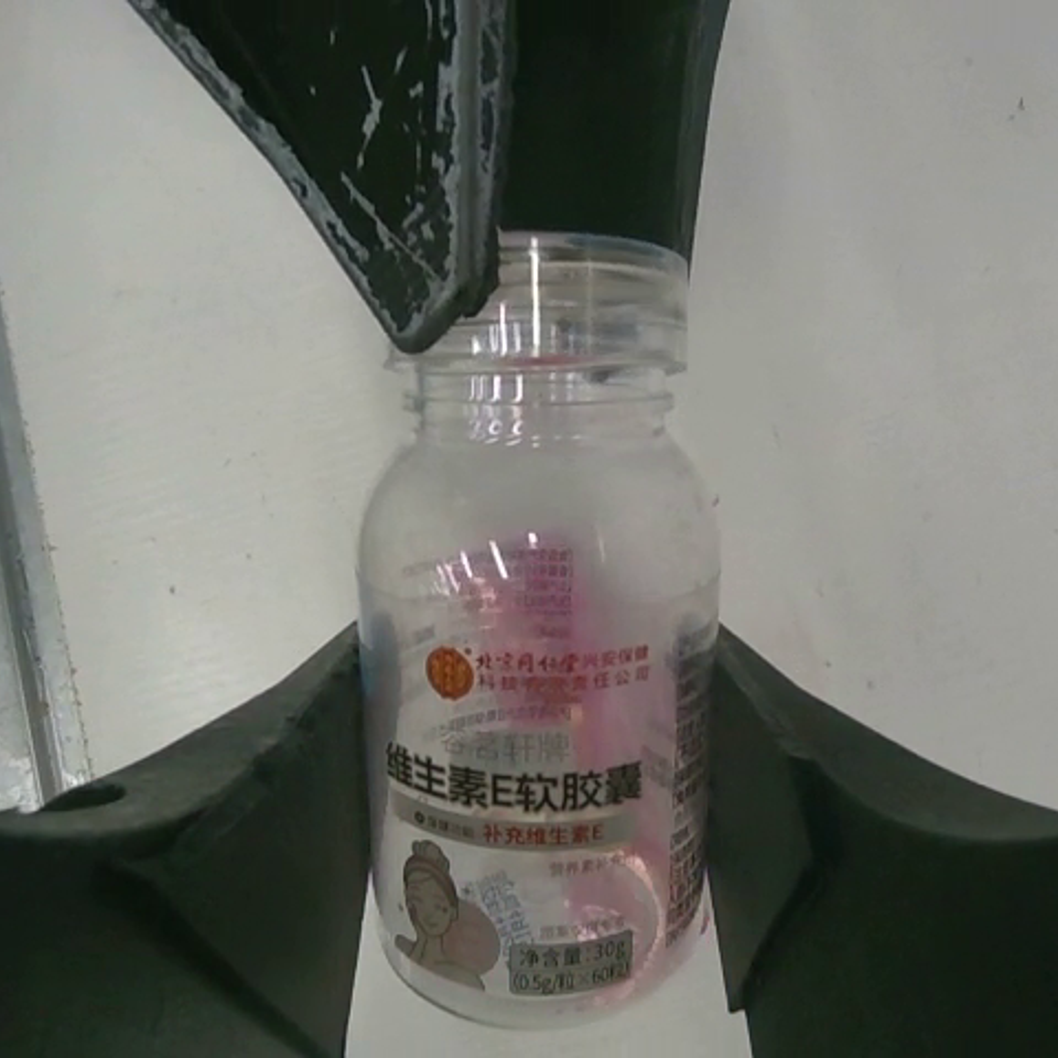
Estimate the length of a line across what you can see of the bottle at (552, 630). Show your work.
Physical size ≈ 4.8 cm
Opposite edges: (362, 630), (715, 630)
Size in the image = 715 − 362 = 353 px
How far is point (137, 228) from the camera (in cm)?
32.8
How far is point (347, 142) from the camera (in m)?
0.092
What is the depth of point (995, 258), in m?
0.334
